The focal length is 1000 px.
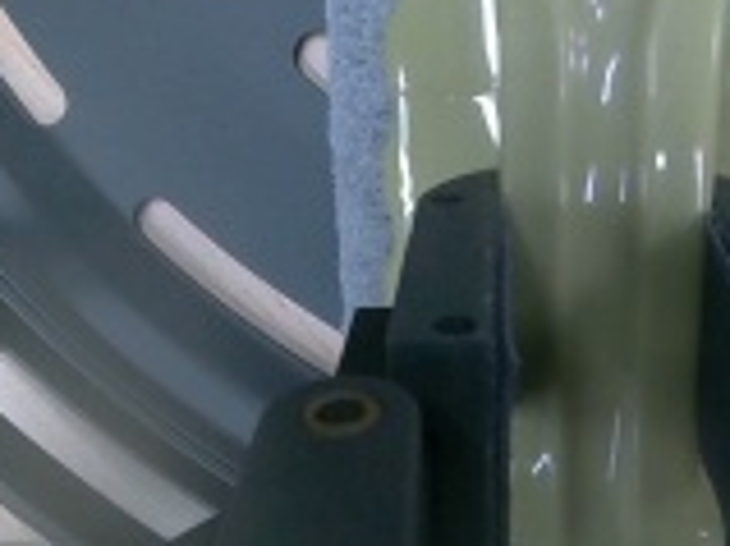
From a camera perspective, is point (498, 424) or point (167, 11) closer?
point (498, 424)

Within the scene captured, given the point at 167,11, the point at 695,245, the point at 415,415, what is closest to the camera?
the point at 415,415

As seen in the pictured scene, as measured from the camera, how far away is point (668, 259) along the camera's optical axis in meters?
0.095

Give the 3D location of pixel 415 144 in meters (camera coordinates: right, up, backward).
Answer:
(0.007, 0.016, -0.125)

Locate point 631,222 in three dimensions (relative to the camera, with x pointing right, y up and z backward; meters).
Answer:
(0.026, 0.005, -0.095)

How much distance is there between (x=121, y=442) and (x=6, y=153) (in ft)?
0.179

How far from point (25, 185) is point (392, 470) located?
5.34 inches

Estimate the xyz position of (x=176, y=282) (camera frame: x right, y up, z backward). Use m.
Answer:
(-0.032, -0.001, -0.181)

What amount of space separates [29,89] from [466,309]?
4.99 inches

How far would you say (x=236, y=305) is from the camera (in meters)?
0.180

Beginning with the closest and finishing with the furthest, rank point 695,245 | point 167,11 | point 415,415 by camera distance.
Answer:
point 415,415 → point 695,245 → point 167,11

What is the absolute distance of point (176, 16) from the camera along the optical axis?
0.173 metres

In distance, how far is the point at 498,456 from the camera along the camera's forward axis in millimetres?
79

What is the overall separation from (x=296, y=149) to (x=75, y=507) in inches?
2.56

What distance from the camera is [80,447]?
192mm

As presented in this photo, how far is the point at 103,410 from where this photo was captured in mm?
182

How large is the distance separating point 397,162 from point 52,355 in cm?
8.5

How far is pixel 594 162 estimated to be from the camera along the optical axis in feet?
0.312

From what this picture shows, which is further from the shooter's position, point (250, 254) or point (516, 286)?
point (250, 254)

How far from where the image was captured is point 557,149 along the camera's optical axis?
0.097 m

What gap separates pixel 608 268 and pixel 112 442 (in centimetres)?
11.1

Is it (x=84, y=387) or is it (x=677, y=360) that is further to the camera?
(x=84, y=387)

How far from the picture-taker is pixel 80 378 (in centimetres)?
18.4
